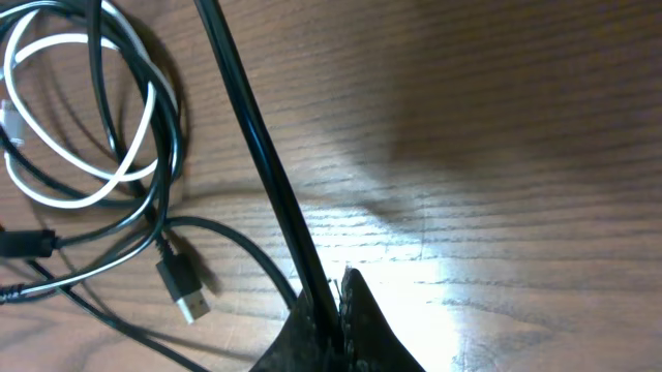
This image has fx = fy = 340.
> From the surface at <412, 187>, how far is the surface at <54, 45>, in centimeters?
18.3
> The surface at <412, 187> — depth, in centimeters?
13.3
> Kindly provide the distance between the surface at <478, 64> and the surface at <498, 156>. (in centimeters)
3.4
> In three-dimensional space, how far apart are the surface at <216, 212> and the surface at <197, 284>, in centimeters?
4.1
> Does the surface at <498, 156> appear deeper in the image than the surface at <197, 284>?
Nope.
> At what distance from the camera does the surface at <216, 212> appear, in centimeters?
16.0
